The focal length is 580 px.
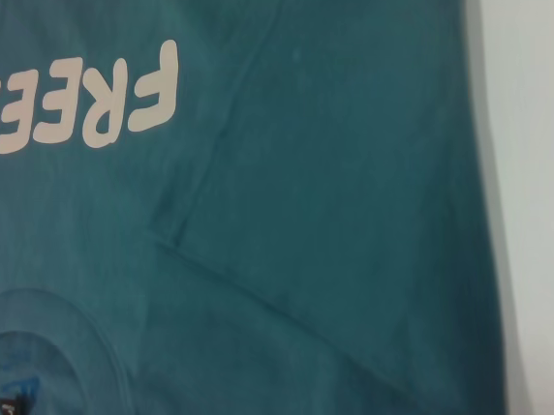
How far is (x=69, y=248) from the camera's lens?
32.7 cm

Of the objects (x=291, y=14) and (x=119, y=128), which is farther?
(x=119, y=128)

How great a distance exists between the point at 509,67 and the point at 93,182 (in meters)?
0.221

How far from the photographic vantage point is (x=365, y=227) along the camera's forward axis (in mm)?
236

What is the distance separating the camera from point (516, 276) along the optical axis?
0.204 meters

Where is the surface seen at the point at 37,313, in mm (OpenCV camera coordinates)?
(-132, 59, 329)

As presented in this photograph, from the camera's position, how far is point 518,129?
214mm

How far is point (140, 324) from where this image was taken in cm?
28.8

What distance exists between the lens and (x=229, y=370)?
0.840 ft

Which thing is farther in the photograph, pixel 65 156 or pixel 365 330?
pixel 65 156

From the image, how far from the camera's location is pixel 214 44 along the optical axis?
11.86 inches

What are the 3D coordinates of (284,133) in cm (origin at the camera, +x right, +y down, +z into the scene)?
(0.3, -3.4, 26.7)

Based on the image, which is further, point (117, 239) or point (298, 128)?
point (117, 239)

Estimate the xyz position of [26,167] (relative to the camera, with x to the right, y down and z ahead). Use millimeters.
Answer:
(-152, -24, 363)

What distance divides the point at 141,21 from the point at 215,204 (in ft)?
0.414

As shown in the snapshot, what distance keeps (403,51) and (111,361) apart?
0.657ft

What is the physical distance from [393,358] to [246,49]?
0.162m

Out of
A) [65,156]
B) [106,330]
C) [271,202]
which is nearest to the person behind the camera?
[271,202]

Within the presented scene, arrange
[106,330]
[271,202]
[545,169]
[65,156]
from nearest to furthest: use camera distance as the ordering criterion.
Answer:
[545,169]
[271,202]
[106,330]
[65,156]

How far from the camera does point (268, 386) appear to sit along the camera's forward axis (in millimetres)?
244

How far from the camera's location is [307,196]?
253 millimetres

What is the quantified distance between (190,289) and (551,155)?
0.539 feet

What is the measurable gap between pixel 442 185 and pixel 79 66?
0.237 meters
